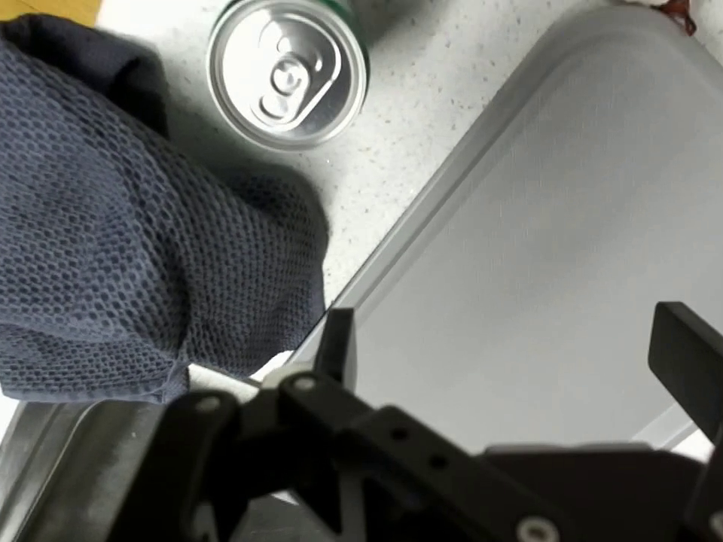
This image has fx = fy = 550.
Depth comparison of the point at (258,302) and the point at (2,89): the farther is the point at (258,302).
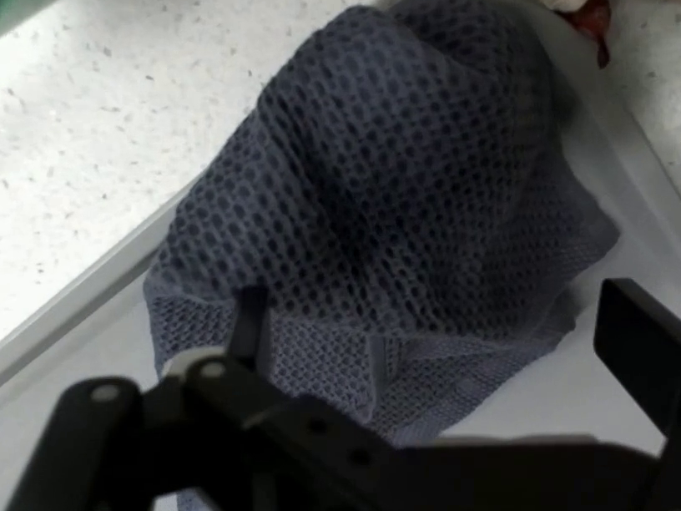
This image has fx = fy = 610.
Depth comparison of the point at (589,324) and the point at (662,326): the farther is the point at (589,324).
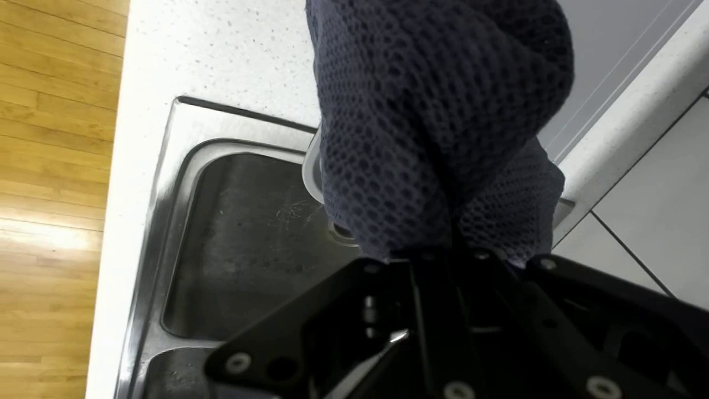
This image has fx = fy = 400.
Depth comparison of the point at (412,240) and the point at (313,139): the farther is the point at (313,139).
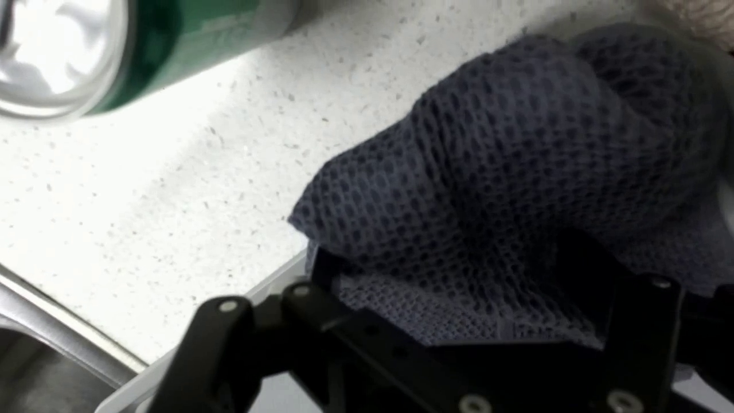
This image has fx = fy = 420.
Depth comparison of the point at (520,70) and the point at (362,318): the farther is the point at (520,70).
